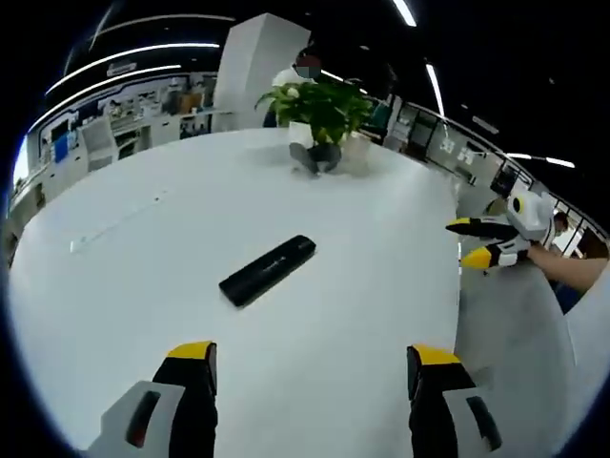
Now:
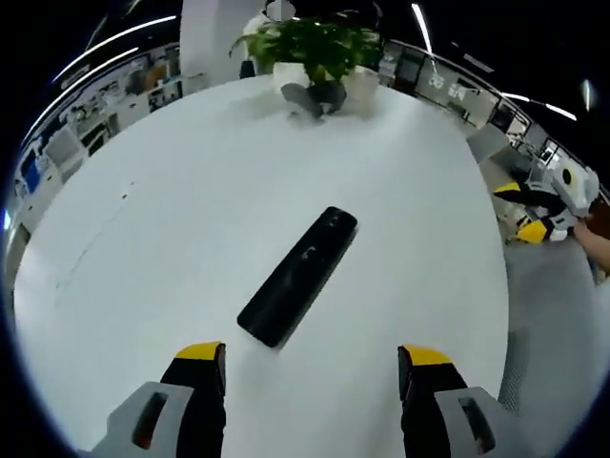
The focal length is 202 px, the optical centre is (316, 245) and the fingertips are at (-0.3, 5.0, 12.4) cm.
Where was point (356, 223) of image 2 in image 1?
[315, 247]
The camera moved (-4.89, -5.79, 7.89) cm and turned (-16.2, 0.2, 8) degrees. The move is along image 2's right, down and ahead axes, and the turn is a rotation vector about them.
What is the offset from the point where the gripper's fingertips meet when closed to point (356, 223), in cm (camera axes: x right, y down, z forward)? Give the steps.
Same point in image 1: (315, 247)
Lens distortion: small
With the camera's turn undone = (315, 247) rotated by (16.2, -0.2, -8) degrees = (310, 189)
Disparity in x = 310 - 356 = -46 px
Pixels from centre = 310 - 316 = -6 px
Depth = (focal length * move right - pixels from centre * move ahead) / disparity = (202 * (-4.89) - (-6) * 7.89) / (-46) = (-987.78 - (-47.34)) / (-46) = -940.44 / (-46) = 20.4 cm
Right of the camera = (x - centre x) * depth / focal length = (356 - 316) * 20.4 / 202 = 4.0 cm
Down from the camera = (y - centre y) * depth / focal length = (223 - 245) * 20.4 / 202 = -2.2 cm
From the fingertips = (right, down, depth) - fingertips = (4.0, -2.2, 20.4) - (-0.3, 5.0, 12.4) = (4.3, -7.2, 8.0) cm
Is that point where the fingertips would close? no
